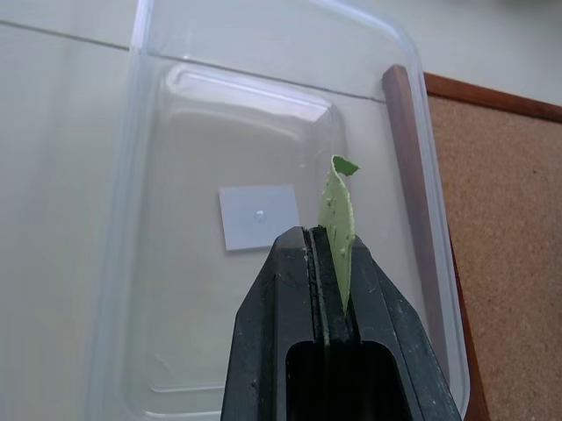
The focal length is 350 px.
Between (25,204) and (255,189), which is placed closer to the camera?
(25,204)

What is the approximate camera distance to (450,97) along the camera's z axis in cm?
28.4

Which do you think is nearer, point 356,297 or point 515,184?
point 356,297

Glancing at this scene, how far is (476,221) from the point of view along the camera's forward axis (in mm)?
255

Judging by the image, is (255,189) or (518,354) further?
(518,354)

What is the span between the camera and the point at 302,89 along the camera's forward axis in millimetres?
222

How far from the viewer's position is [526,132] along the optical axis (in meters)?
0.316

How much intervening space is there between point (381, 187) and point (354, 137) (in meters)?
0.037

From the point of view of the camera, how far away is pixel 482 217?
260 mm

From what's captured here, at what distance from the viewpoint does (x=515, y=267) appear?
0.257 meters

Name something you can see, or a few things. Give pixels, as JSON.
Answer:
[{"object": "small pale green paper note", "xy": [338, 216]}]

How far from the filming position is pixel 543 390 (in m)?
0.228

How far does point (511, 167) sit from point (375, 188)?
0.154 m

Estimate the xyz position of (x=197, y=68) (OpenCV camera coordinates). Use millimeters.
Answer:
(-47, -82, 196)

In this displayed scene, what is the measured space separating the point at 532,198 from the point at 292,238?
0.299 metres

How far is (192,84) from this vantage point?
19.2 centimetres

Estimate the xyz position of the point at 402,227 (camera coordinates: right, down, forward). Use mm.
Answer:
(79, 10, 222)

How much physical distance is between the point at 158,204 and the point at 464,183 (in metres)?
0.221
